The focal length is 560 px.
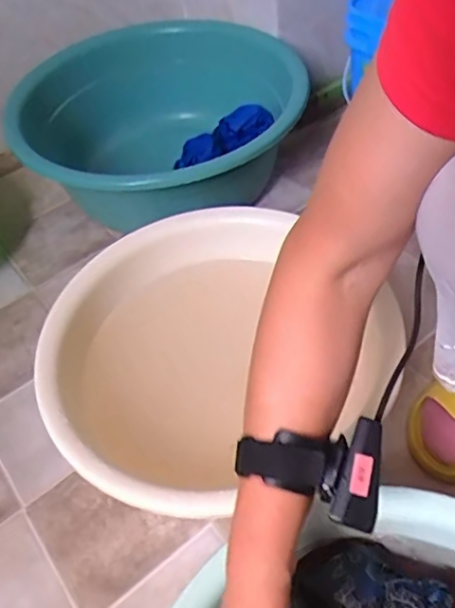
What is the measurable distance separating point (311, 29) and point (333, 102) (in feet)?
0.514

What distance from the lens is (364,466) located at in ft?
1.206

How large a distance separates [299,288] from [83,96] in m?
0.742

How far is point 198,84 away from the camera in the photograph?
107.6 cm

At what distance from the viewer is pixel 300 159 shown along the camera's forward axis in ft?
3.269

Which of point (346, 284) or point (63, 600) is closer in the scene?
point (346, 284)

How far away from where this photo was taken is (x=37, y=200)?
38.83 inches

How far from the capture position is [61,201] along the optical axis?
3.208 feet

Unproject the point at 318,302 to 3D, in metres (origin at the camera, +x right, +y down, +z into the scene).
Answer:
(0.060, -0.001, 0.369)

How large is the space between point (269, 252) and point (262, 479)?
0.452m

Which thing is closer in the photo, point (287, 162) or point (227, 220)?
point (227, 220)

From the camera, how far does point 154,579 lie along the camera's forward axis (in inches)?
22.70

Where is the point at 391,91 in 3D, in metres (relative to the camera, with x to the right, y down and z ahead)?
(0.080, -0.103, 0.266)

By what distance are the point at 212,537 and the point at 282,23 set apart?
30.49 inches

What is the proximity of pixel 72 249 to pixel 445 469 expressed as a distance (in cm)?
62.7

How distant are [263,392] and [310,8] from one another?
789 mm

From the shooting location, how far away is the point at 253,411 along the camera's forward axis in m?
0.369

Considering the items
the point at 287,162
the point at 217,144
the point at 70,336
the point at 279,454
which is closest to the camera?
the point at 279,454

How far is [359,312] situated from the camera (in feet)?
1.247

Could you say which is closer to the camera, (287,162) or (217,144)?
(217,144)

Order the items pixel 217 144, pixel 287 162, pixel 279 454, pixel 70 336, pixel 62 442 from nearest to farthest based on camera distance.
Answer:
1. pixel 279 454
2. pixel 62 442
3. pixel 70 336
4. pixel 217 144
5. pixel 287 162

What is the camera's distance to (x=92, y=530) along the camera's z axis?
615 millimetres

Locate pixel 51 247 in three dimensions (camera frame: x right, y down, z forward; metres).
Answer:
(-0.281, -0.091, 0.900)
